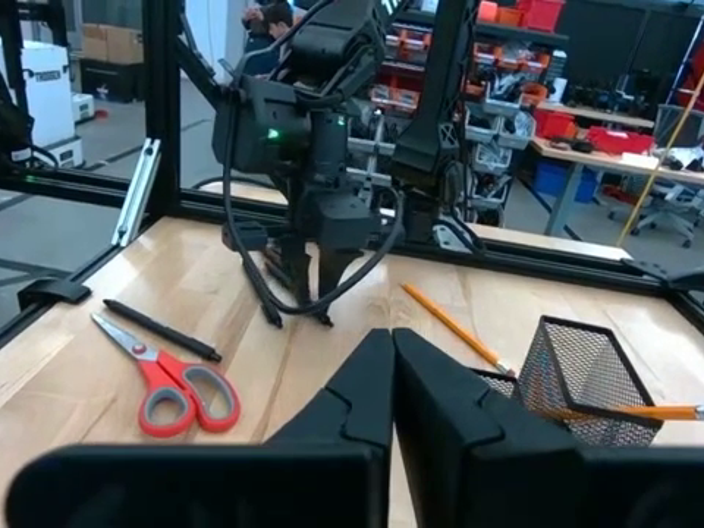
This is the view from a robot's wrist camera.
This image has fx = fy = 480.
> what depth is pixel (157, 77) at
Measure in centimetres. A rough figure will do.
57 cm
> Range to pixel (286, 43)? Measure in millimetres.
421 mm
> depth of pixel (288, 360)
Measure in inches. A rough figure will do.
17 in
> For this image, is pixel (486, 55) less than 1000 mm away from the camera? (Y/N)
N
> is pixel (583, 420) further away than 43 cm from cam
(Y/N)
N
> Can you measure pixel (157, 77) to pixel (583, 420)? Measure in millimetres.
577 mm
